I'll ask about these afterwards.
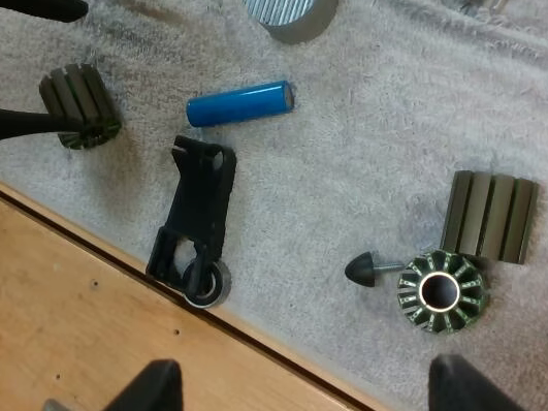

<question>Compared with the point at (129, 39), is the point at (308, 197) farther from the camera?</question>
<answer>No.</answer>
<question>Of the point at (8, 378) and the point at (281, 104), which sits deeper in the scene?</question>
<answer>The point at (8, 378).</answer>
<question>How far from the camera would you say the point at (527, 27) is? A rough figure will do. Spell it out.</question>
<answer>Three hundred thirty millimetres.</answer>
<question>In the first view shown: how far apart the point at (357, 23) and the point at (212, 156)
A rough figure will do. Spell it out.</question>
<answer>One hundred sixteen millimetres.</answer>
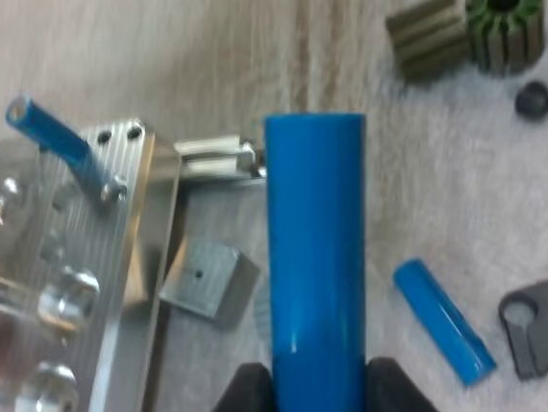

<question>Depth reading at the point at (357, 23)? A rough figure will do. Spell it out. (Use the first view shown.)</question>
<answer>Three hundred sixty-six millimetres.</answer>
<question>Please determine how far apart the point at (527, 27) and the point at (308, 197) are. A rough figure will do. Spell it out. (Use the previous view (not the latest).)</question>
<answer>One hundred forty-six millimetres.</answer>
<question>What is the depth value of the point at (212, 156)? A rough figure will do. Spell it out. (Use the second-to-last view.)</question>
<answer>Three hundred eighty-seven millimetres.</answer>
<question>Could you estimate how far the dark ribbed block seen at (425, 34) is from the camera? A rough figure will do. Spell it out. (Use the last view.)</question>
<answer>Three hundred thirty-three millimetres.</answer>
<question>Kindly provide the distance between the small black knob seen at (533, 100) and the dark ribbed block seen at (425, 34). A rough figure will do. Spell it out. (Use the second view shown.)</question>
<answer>Seventy-one millimetres.</answer>
